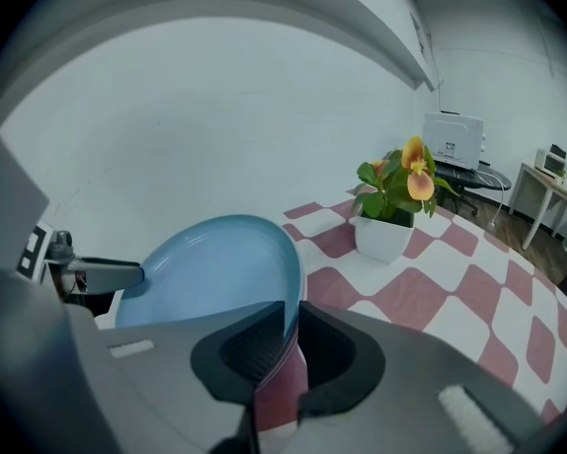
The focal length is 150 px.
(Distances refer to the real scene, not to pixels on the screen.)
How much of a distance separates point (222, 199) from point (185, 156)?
0.503ft

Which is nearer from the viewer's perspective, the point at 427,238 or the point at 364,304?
the point at 364,304

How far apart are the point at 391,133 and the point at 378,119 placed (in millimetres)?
230

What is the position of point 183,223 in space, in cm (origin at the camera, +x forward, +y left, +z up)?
(37.0, 27.6, 1.0)

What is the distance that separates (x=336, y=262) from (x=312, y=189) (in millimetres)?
448

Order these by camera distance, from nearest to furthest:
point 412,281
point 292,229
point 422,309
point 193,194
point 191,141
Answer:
point 422,309, point 412,281, point 292,229, point 191,141, point 193,194

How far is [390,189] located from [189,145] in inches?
16.62

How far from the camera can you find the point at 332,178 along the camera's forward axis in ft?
2.063

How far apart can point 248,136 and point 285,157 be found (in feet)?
0.466

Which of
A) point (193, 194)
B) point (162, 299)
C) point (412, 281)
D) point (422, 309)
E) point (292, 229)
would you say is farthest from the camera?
point (193, 194)

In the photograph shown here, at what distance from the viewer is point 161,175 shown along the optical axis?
299 millimetres

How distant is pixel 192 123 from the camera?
29.3 cm

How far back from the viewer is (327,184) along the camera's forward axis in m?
0.623

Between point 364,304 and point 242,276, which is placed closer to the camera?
point 364,304

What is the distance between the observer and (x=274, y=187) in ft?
1.607

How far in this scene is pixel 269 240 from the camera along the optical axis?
0.591 feet

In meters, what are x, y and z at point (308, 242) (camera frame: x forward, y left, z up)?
(0.236, -0.041, -0.025)

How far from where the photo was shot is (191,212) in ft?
1.225

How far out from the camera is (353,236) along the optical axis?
22.6cm

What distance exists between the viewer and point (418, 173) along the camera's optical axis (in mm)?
98

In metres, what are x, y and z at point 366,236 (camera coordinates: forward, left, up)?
(0.163, -0.100, -0.011)

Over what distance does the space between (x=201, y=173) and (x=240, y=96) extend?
9.33 inches

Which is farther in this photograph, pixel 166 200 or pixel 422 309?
pixel 166 200
